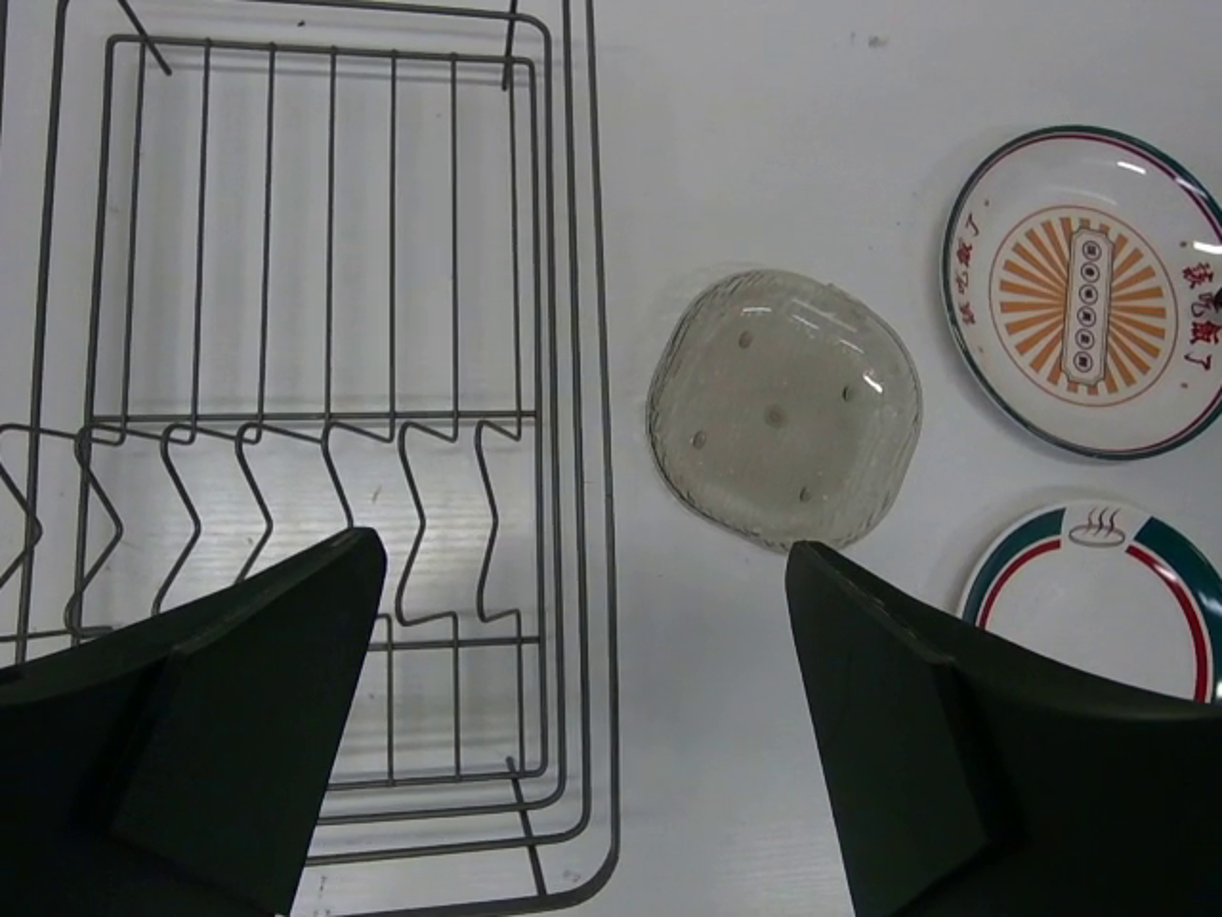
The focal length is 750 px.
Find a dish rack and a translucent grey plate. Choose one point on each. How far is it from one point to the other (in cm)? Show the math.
Dish rack: at (319, 310), depth ≈ 38.1 cm
Translucent grey plate: at (787, 390), depth ≈ 41.2 cm
Offset in the image plane ≈ 24.8 cm
Depth offset = 41.2 - 38.1 = 3.1 cm
Straight-line distance = sqrt(offset in the image plane^2 + depth offset^2) = sqrt(24.8^2 + 3.1^2) = 25.0 cm
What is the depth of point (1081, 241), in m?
0.449
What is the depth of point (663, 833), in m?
0.375
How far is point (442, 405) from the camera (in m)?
0.385
